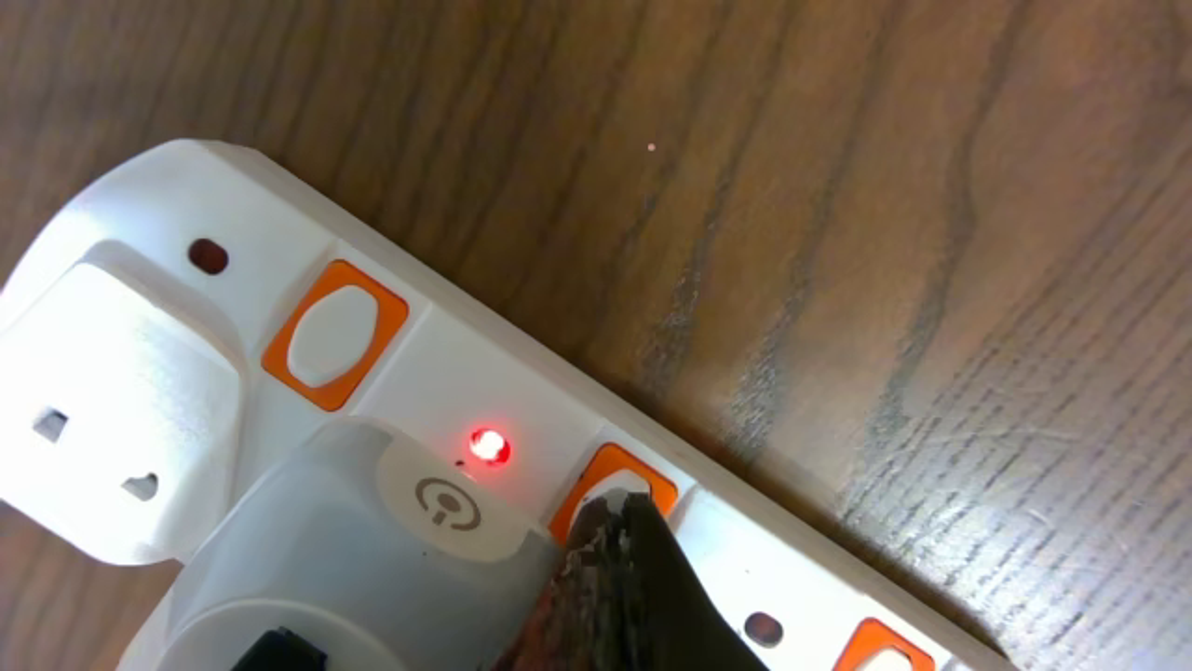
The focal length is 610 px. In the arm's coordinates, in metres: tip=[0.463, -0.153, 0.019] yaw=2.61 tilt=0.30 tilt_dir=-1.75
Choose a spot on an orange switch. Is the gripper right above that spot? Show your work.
Orange switch: at (600, 478)
Going straight down, the gripper lands at: (605, 480)
Gap right in the picture ≈ 0.001 m
Gap up in the picture ≈ 0.010 m
Picture right, in the arm's axes = (cos(yaw), sin(yaw)) = (cos(2.61), sin(2.61)) = (-0.862, 0.507)
Picture up, in the arm's axes = (-sin(yaw), cos(yaw)) = (-0.507, -0.862)
Move = gap right × picture right + gap up × picture up = 0.001 × (-0.862, 0.507) + 0.010 × (-0.507, -0.862) = (-0.006, -0.008) m
Goal = tip + move = (0.463, -0.153) + (-0.006, -0.008) = (0.457, -0.161) m
Distance to move = √((-0.006)² + (-0.008)²) = 0.010 m
Lined up (within 0.02 m)? 0.010 < 0.02, so yes
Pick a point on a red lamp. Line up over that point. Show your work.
Red lamp: at (488, 446)
Going straight down, the gripper lands at: (605, 480)
Gap right in the picture ≈ -0.017 m
Gap up in the picture ≈ 0.015 m
Picture right, in the arm's axes = (cos(yaw), sin(yaw)) = (cos(2.61), sin(2.61)) = (-0.862, 0.507)
Picture up, in the arm's axes = (-sin(yaw), cos(yaw)) = (-0.507, -0.862)
Move = gap right × picture right + gap up × picture up = -0.017 × (-0.862, 0.507) + 0.015 × (-0.507, -0.862) = (0.007, -0.022) m
Goal = tip + move = (0.463, -0.153) + (0.007, -0.022) = (0.470, -0.175) m
Distance to move = √(0.007² + (-0.022)²) = 0.023 m
Lined up to begin with (within 0.02 m)? 0.023 ≥ 0.02, so no
